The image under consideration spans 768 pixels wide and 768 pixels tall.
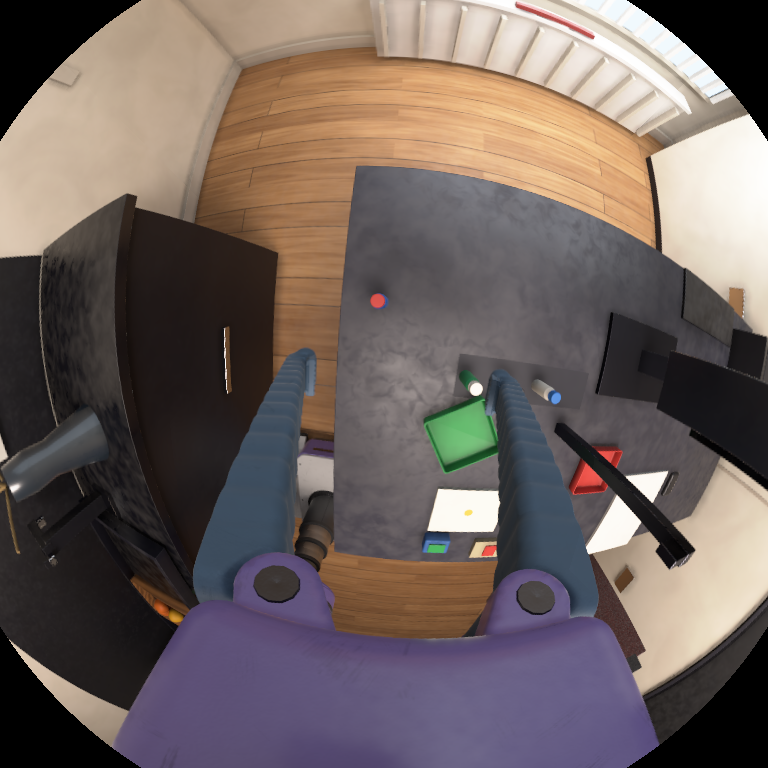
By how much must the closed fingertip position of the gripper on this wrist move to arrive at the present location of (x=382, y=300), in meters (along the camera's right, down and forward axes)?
(-0.023, -0.120, 0.100)

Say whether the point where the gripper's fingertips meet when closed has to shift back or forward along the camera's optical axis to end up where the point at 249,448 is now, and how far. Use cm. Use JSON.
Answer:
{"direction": "back", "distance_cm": 20.6}

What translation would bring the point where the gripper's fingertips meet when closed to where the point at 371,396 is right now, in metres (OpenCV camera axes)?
(-0.045, 0.031, 0.235)

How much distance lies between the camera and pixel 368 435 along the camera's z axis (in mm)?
562

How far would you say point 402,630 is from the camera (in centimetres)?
205.1

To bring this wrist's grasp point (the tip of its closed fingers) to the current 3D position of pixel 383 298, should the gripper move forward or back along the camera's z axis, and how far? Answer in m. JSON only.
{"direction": "forward", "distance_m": 0.099}

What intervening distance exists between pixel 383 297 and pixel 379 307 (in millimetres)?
17

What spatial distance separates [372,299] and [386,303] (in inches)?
1.37

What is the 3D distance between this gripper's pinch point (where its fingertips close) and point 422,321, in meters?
0.224

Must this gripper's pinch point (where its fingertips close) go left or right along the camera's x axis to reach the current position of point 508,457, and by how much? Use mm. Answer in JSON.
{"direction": "right", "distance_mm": 42}

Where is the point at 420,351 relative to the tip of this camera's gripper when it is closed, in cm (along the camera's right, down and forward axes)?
(4.8, -5.4, 20.5)

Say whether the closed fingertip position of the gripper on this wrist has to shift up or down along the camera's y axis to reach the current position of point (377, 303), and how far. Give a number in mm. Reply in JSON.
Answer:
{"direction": "up", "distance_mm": 116}

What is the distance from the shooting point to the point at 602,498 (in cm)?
58.4

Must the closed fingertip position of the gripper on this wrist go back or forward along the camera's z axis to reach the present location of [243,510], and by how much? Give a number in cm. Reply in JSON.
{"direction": "back", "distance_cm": 23.9}

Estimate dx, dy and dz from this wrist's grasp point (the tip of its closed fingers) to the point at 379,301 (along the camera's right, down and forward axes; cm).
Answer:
(-2.7, -11.9, 10.1)

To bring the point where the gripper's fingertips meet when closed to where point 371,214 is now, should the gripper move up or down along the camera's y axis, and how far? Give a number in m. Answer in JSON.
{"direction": "up", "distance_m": 0.308}

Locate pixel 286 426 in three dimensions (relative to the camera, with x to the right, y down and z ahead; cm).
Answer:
(-4.5, 2.0, 12.0)

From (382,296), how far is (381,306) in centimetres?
1.6

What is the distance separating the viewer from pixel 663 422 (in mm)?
507

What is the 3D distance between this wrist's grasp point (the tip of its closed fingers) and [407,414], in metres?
0.252
